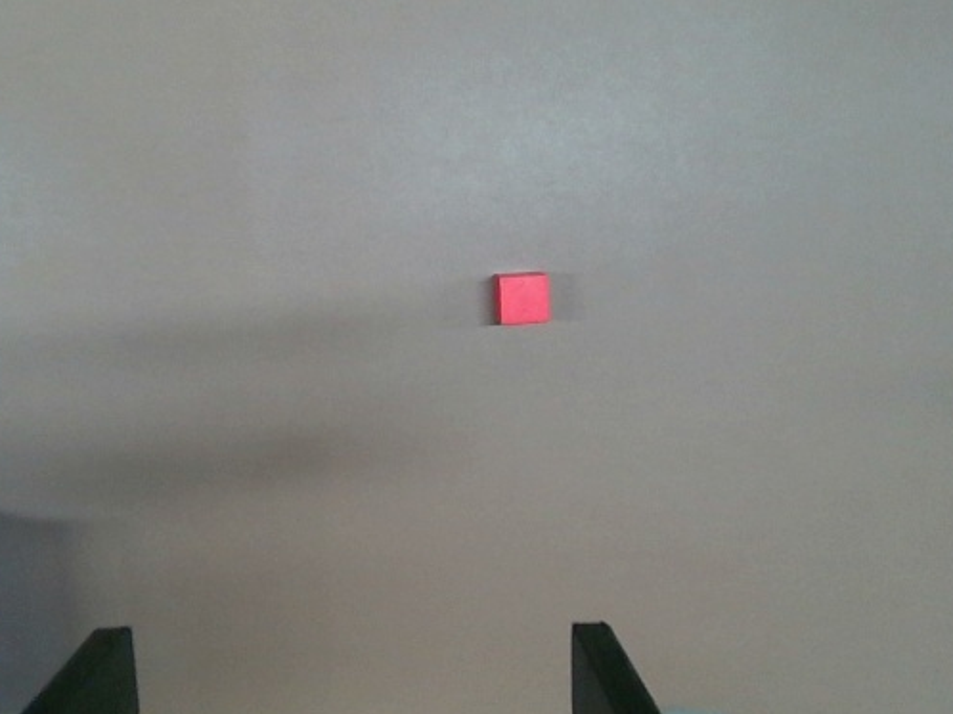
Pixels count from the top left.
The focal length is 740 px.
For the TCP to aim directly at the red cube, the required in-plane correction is 10 centimeters right and 7 centimeters up.
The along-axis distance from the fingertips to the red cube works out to 41 centimeters.
